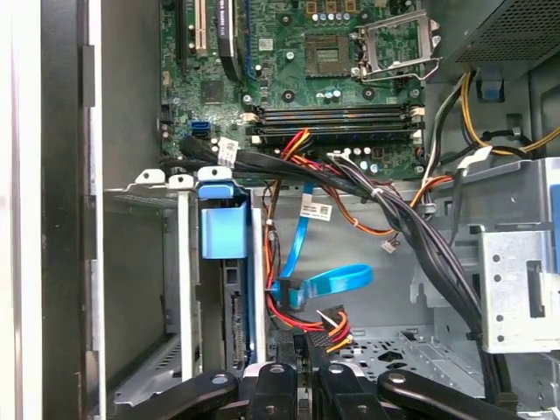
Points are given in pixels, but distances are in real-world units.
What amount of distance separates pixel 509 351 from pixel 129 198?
0.790ft

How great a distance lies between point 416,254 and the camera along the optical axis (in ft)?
0.73

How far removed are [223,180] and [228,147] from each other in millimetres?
71

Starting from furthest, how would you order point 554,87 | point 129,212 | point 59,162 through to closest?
point 554,87
point 129,212
point 59,162

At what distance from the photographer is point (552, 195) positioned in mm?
172

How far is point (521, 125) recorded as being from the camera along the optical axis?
327 mm

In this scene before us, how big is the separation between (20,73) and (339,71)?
317mm

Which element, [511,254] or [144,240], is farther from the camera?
[144,240]

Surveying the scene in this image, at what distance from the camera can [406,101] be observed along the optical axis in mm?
321

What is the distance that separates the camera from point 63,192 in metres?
0.17

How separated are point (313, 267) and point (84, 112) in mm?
231

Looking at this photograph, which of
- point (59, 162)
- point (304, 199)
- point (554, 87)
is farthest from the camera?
point (554, 87)

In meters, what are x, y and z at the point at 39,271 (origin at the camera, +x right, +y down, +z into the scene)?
(-0.113, 0.027, 0.163)

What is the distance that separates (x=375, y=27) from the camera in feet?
1.04

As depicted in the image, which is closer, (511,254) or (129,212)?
(511,254)

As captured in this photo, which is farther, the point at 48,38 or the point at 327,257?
the point at 327,257

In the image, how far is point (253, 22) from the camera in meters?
0.33

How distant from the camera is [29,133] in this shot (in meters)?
0.34

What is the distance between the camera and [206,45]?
315 mm

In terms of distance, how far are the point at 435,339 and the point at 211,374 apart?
266mm

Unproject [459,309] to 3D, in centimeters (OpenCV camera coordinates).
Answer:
(10.7, 5.6, 20.4)

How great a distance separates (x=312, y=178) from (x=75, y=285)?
0.545 feet

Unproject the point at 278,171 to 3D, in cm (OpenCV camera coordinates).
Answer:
(0.1, -3.1, 25.4)
